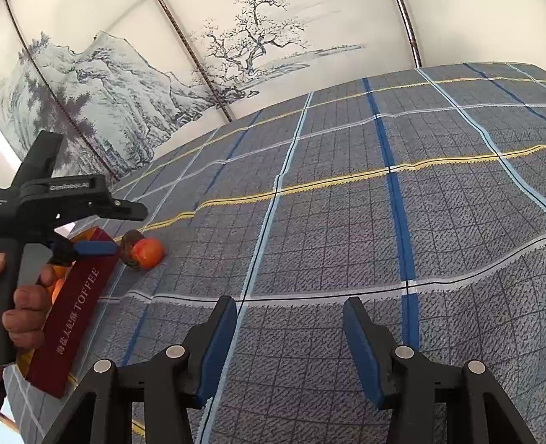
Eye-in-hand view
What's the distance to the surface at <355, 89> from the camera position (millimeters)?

Close to 368 millimeters.

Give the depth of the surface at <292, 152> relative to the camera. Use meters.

About 0.286 meters from the camera.

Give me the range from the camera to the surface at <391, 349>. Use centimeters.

The surface at <391, 349> sits about 7.3 centimeters away.

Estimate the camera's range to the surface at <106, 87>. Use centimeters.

57.1 centimeters or so.

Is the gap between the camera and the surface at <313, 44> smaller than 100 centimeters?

Yep

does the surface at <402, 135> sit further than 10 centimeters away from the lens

Yep

